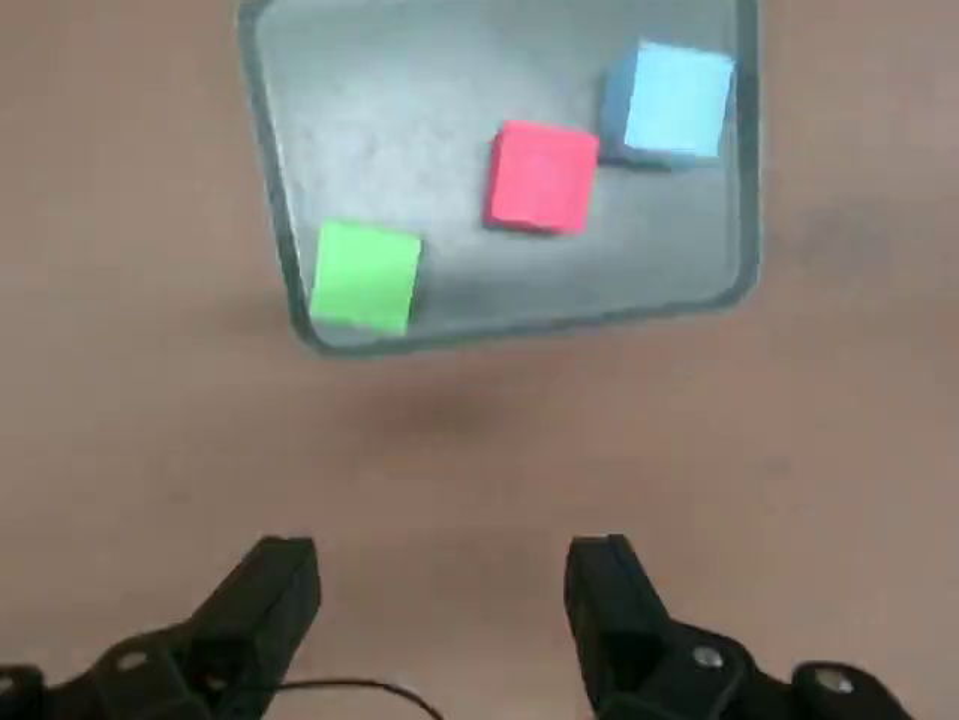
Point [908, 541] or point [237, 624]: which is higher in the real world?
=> It's point [237, 624].
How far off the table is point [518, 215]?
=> Its height is 2.5in.
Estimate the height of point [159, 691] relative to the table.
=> Its height is 14.0in.
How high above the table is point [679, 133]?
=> Its height is 2.5in.
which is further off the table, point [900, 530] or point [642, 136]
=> It's point [642, 136].
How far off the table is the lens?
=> It's 16.9in up.
